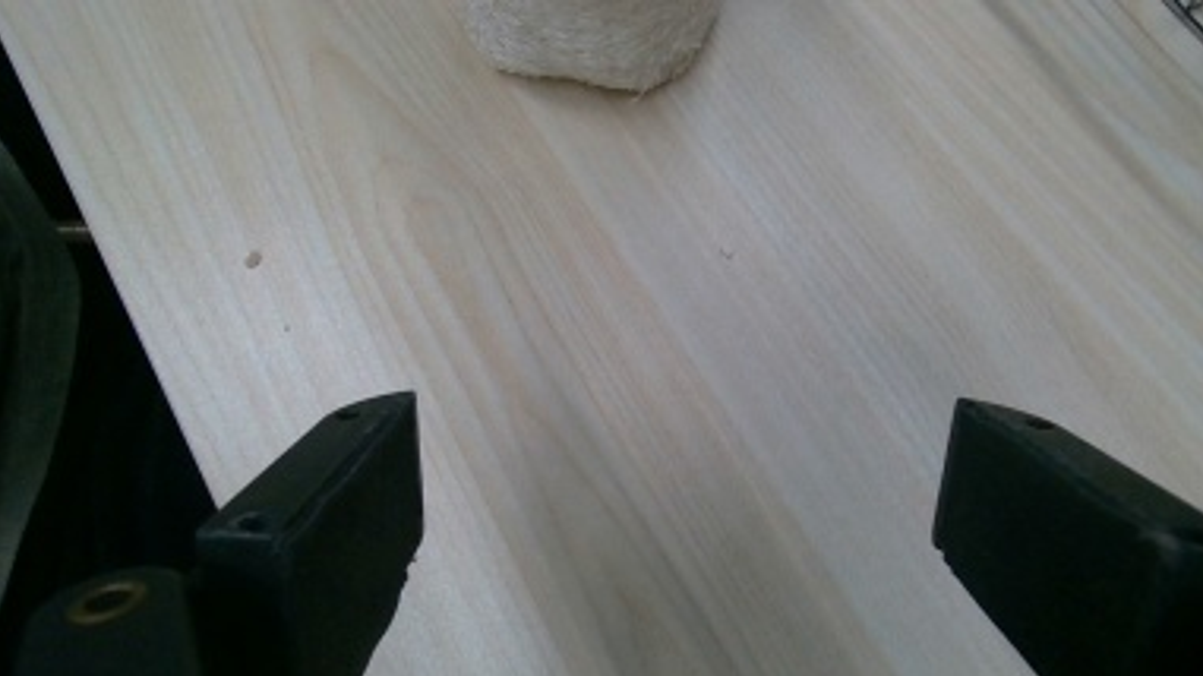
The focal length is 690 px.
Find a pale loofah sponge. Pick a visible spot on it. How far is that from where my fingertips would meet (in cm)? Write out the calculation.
Where the fingertips would meet: pixel (665, 431), depth ≈ 11.2 cm
Pale loofah sponge: pixel (610, 42), depth ≈ 15.2 cm
Ahead = object depth - fingertip depth = 15.2 - 11.2 = 4.0 cm
Right of the fingertips ≈ -0.9 cm
Down from the fingertips ≈ -8.3 cm
Distance = √(ahead² + right² + down²) = √(4.0² + (-0.9)² + (-8.3)²) = 9.3 cm
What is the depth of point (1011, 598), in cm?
8.3
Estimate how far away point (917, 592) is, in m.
0.142
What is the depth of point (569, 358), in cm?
15.4
